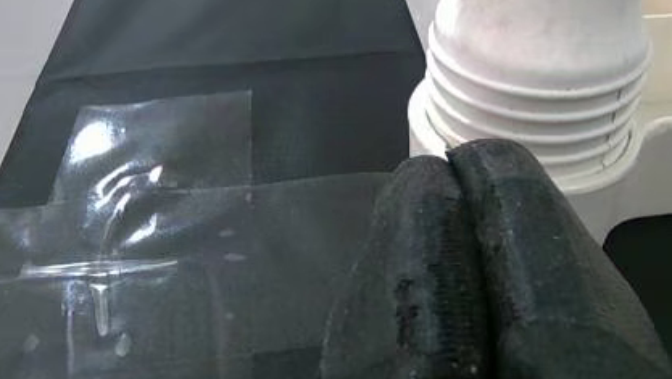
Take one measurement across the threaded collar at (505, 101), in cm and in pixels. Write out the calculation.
True size: about 5.2 cm
Endpoints: (428, 93), (632, 115)
Size in the image = sqrt((632 - 428)^2 + (115 - 93)^2) = 205 px
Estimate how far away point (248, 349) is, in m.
0.151
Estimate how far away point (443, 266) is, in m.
0.065
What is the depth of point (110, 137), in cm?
21.3
